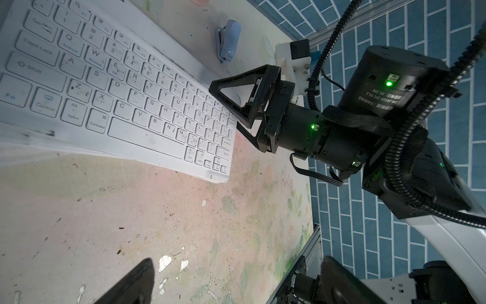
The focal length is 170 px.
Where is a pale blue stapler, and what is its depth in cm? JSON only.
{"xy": [228, 39], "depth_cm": 30.8}
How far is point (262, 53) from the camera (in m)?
0.436
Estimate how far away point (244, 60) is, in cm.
38.4
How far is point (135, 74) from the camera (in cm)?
20.1
